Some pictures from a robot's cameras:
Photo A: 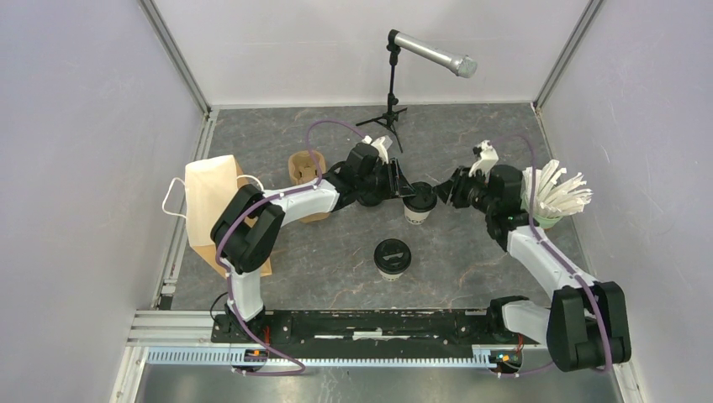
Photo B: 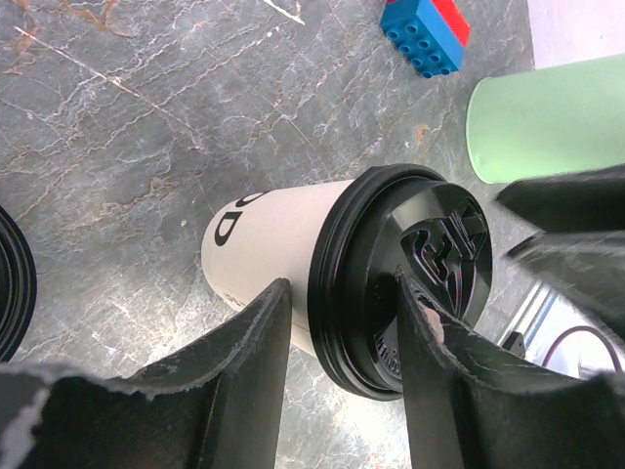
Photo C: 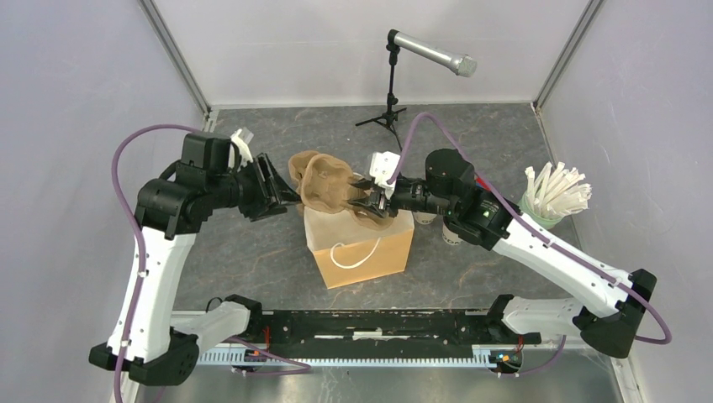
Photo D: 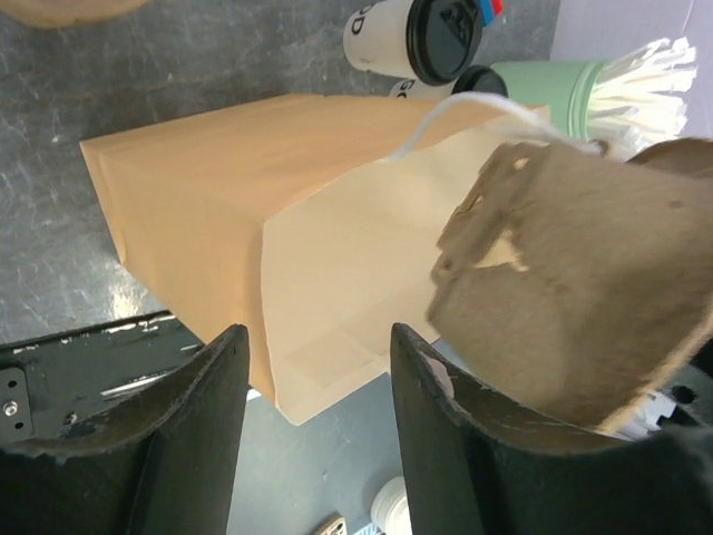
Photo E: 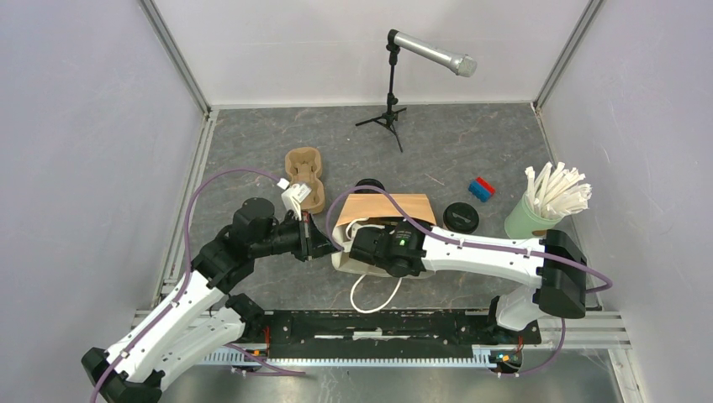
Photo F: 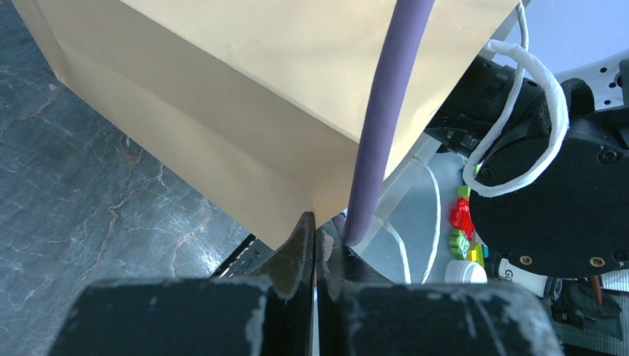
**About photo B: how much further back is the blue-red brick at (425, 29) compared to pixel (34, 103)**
About 4.4 inches.

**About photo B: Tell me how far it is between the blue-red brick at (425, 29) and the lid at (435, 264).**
I get 7.9 inches.

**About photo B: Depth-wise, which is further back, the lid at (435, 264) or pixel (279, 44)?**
That would be pixel (279, 44).

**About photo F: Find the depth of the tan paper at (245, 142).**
It's 5.7 inches away.

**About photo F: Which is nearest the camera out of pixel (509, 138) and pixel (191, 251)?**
Pixel (509, 138) is nearer the lens.

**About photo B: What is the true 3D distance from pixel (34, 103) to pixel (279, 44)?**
approx 5.0 inches

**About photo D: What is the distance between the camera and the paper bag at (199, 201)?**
Looks like 9.0 inches.

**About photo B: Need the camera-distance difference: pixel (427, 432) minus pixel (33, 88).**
About -3.3 inches.

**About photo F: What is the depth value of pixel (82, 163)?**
It's roughly 10.2 inches from the lens.

